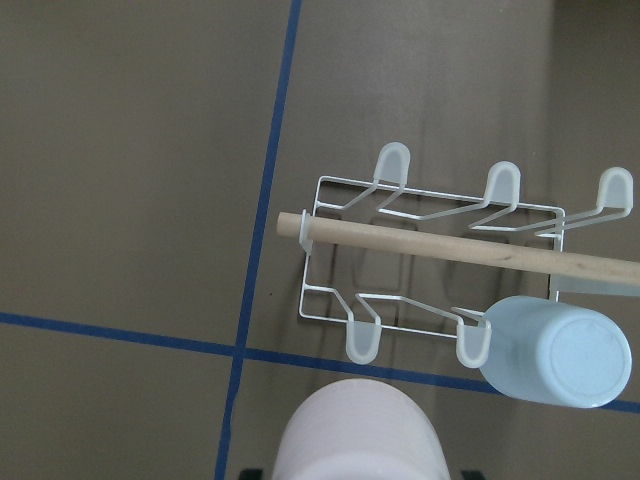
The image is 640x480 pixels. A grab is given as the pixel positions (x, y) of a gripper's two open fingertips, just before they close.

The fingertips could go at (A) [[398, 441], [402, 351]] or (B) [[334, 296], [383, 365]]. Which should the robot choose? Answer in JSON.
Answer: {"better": "B", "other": "misses"}

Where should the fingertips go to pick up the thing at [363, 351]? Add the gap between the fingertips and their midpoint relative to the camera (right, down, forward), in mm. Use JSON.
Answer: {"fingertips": [[329, 333], [392, 333]], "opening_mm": 41, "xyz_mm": [26, 62, 303]}

